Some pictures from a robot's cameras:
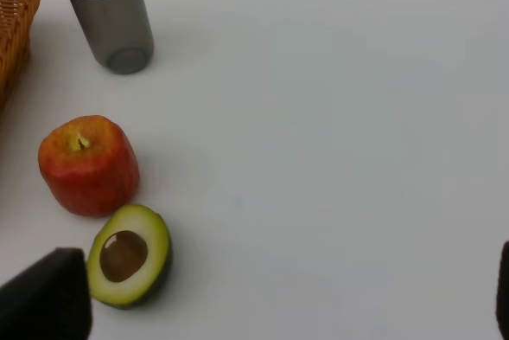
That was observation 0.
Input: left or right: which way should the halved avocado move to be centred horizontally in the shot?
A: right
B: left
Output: A
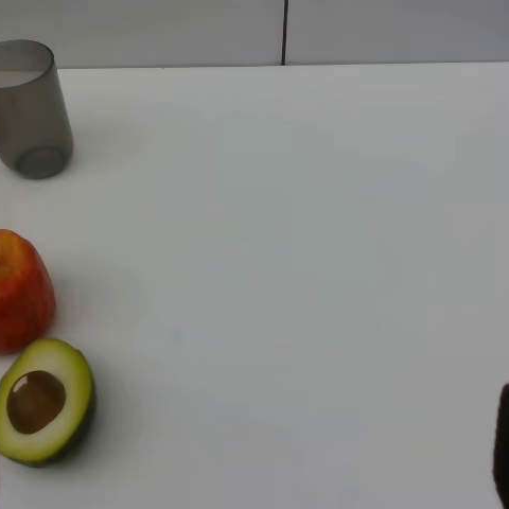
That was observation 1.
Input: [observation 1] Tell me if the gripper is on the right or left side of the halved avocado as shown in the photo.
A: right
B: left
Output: A
